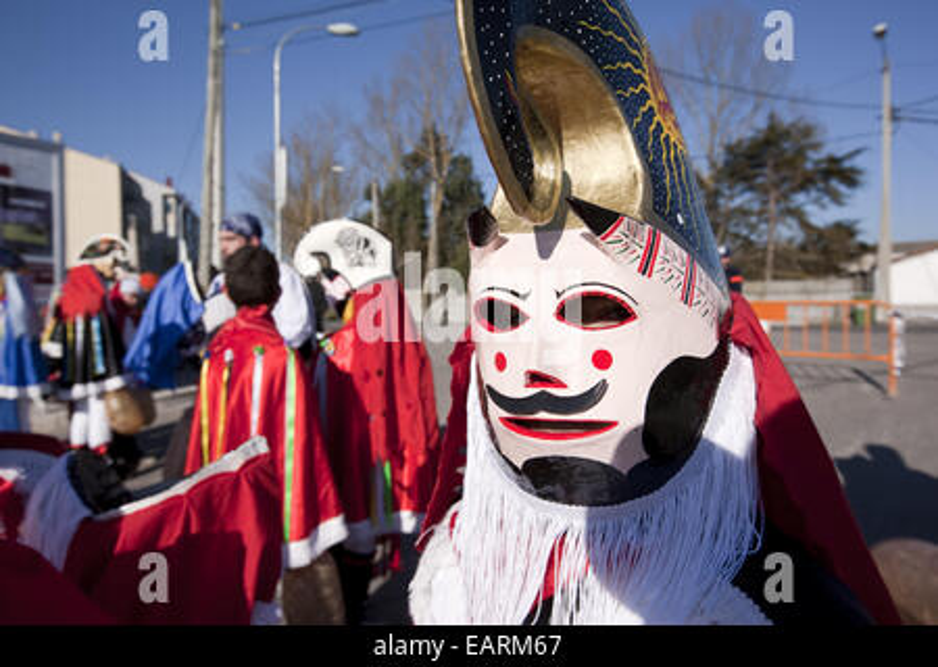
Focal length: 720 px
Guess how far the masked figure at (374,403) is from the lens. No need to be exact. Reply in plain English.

That's 3.1 m.

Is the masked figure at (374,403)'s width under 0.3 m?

No

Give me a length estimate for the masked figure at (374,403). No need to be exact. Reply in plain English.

It comes to about 1.7 m.

